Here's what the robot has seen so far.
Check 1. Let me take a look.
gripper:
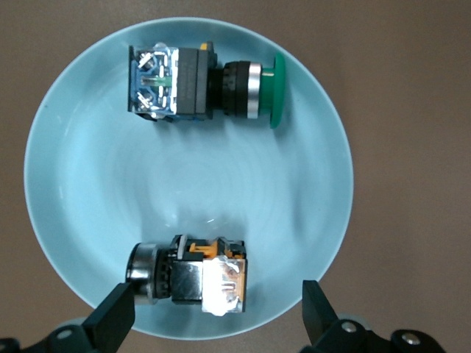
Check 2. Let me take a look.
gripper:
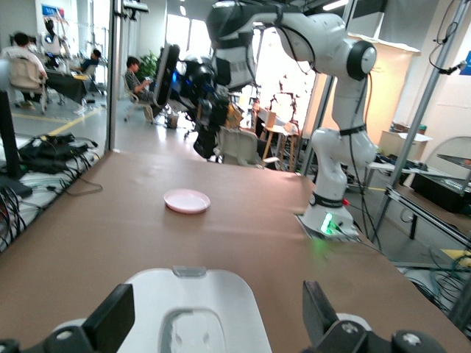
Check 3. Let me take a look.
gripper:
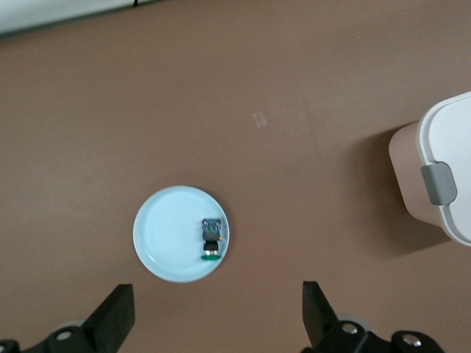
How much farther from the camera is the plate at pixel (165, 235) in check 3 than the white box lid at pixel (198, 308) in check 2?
8.0 cm
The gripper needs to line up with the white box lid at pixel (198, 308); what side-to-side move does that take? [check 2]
left 5.8 cm
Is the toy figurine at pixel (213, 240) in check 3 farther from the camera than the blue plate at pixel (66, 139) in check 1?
yes
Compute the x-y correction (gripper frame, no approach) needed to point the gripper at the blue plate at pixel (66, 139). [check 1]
left 9.2 cm, up 8.6 cm
